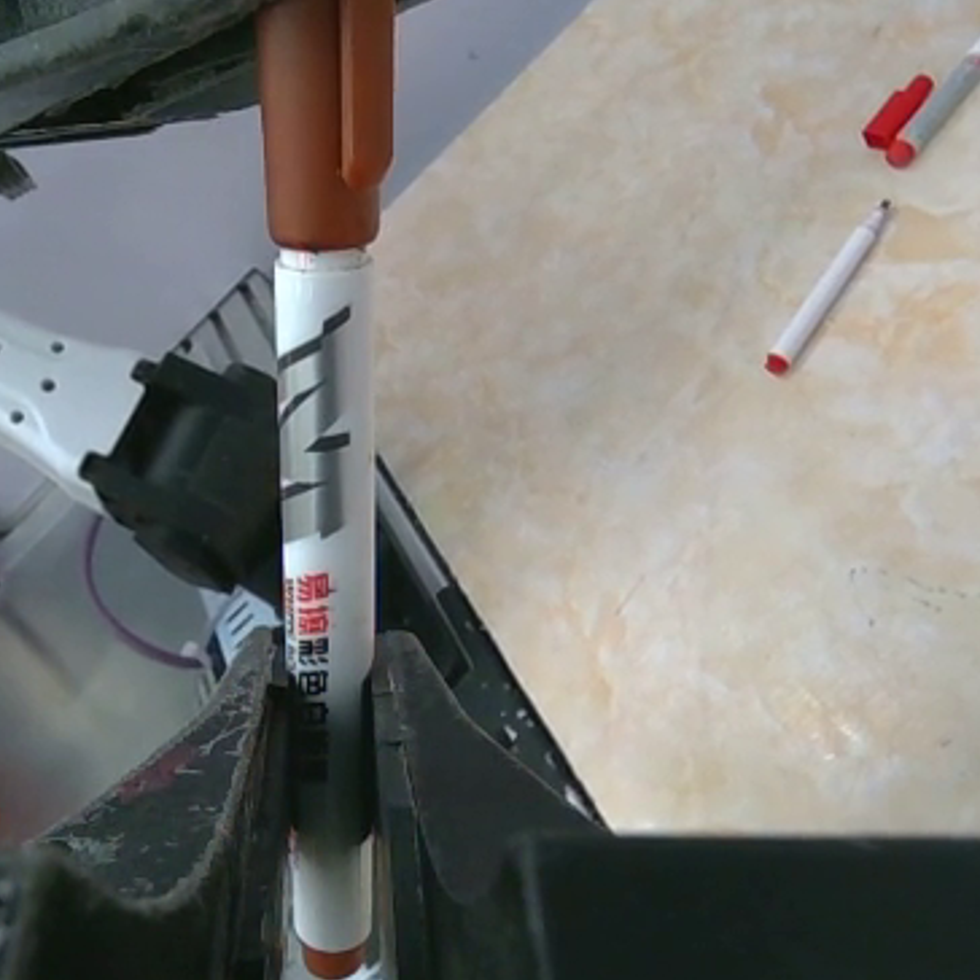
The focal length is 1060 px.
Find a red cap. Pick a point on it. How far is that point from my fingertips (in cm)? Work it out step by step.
Where the fingertips would meet: at (344, 652), depth ≈ 14.9 cm
Red cap: at (889, 122), depth ≈ 44.9 cm
Forward = object depth - fingertip depth = 44.9 - 14.9 = 30.0 cm
Right of the fingertips ≈ 22.6 cm
Down from the fingertips ≈ -18.6 cm
Distance = √(forward² + right² + down²) = √(30.0² + 22.6² + (-18.6)²) = 41.9 cm
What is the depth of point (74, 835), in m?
0.081
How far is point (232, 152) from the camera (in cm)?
70.8
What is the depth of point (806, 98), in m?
0.501
